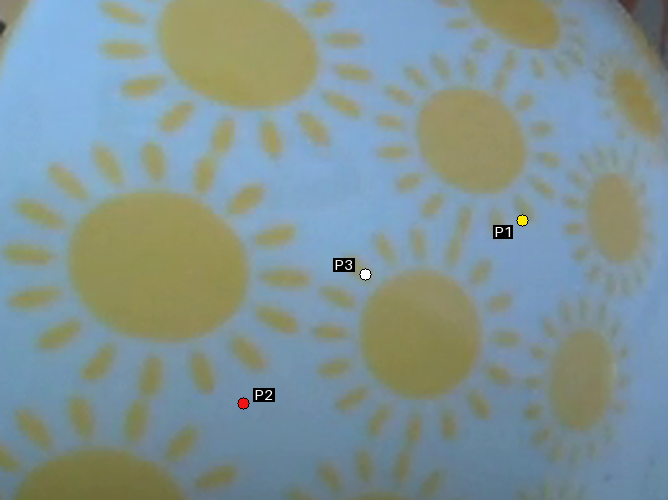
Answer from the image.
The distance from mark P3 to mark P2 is 1.2 cm.
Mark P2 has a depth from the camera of 6.7 cm.
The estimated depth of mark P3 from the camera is 7.1 cm.
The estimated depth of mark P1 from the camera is 7.6 cm.
